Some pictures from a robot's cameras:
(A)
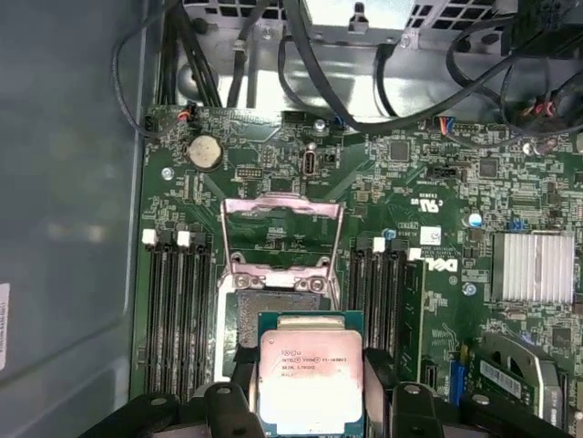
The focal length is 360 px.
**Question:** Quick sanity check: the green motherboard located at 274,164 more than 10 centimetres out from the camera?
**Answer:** Yes

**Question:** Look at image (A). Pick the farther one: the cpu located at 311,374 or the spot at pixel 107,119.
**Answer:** The spot at pixel 107,119

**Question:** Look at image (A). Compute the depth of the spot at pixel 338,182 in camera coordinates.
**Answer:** Approximately 23.1 centimetres

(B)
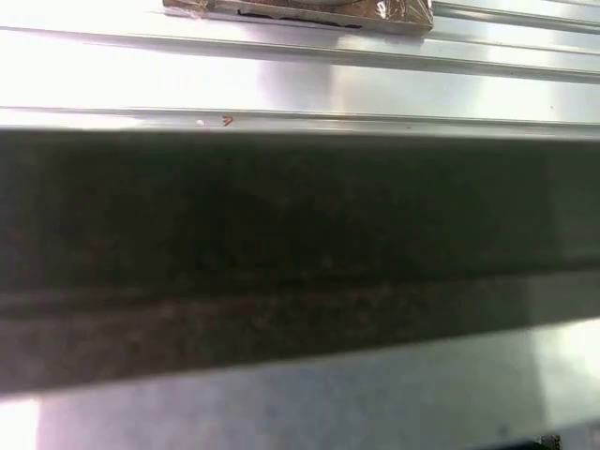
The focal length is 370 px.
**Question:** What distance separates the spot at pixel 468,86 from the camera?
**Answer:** Approximately 23.5 centimetres

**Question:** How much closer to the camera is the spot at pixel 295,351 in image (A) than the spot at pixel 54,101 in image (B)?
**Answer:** 2.4 centimetres

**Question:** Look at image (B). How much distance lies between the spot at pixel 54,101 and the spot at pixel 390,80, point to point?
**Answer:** Approximately 18.0 centimetres

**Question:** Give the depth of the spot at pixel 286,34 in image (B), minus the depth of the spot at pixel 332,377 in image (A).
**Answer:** 6.1 centimetres

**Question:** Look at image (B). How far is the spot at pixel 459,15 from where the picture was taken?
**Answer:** Approximately 24.1 centimetres

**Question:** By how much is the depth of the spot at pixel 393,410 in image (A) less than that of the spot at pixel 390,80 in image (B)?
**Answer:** 12.3 centimetres

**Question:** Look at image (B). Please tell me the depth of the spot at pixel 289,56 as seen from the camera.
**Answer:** Approximately 20.8 centimetres

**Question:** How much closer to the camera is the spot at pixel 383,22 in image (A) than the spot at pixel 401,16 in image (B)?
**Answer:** 7.1 centimetres

